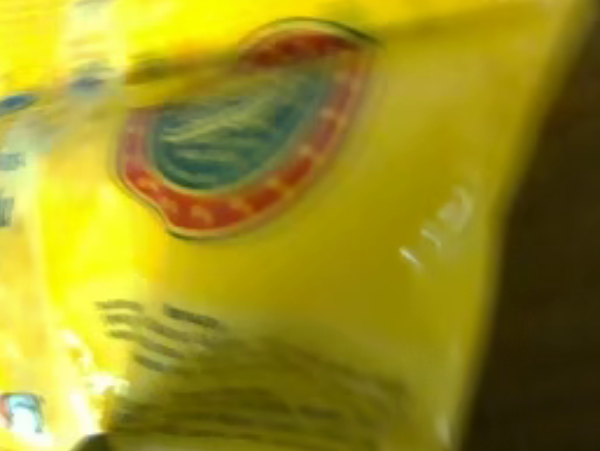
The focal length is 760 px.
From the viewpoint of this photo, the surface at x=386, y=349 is 7.0 centimeters away.
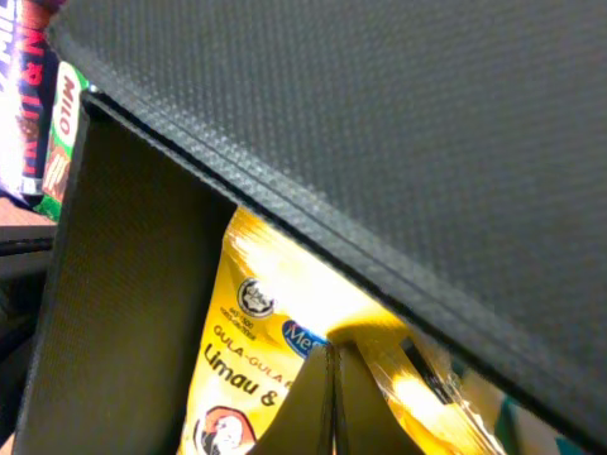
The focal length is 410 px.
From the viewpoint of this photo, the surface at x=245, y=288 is 10.3 centimeters away.
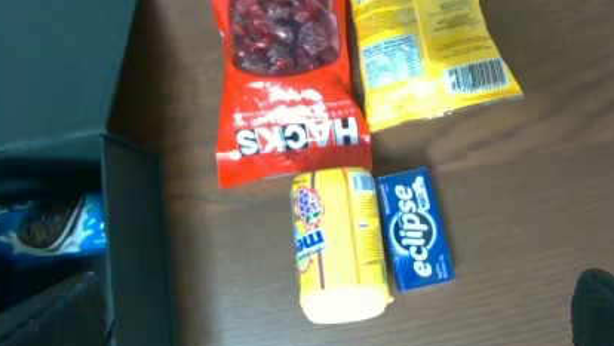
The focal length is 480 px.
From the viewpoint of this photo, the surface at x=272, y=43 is 34.2 centimeters away.
